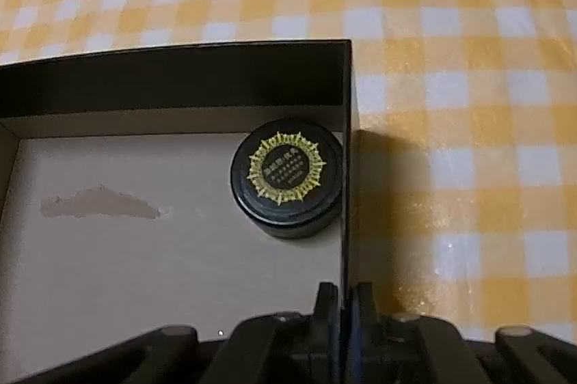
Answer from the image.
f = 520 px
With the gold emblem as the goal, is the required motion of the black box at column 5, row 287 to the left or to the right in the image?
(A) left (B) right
B

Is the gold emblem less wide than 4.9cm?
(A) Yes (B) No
A

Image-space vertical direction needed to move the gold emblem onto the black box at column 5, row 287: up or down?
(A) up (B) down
B

